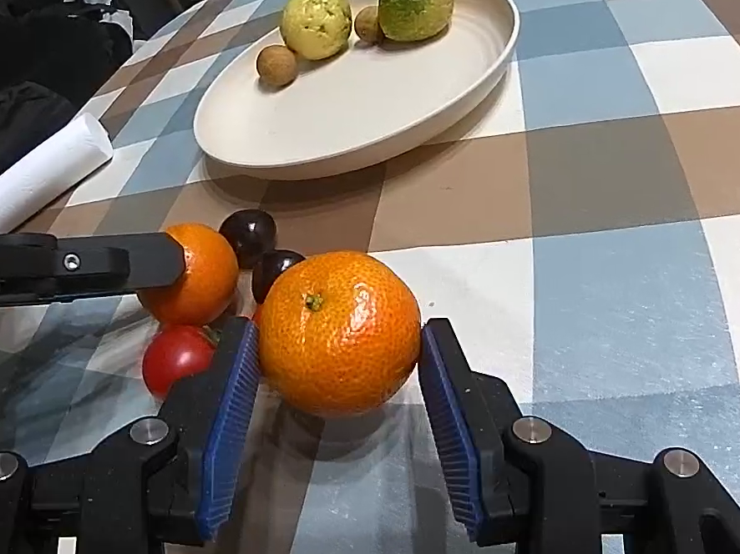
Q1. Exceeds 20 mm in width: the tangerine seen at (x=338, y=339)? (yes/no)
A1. yes

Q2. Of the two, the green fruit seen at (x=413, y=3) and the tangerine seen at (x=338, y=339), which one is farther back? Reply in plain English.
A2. The green fruit is the more distant one.

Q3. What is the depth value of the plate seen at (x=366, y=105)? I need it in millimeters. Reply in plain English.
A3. Looks like 278 mm.

